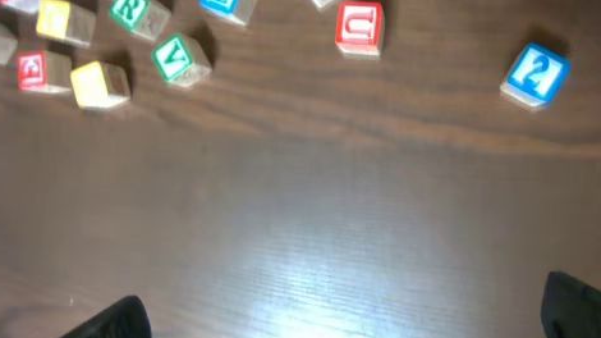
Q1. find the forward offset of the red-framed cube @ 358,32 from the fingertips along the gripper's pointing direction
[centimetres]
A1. 23.1 centimetres

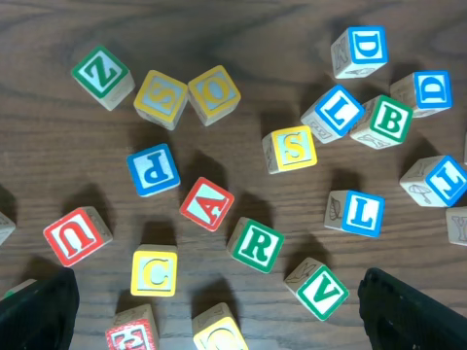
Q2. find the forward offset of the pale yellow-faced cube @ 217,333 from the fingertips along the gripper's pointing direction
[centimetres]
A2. 7.5 centimetres

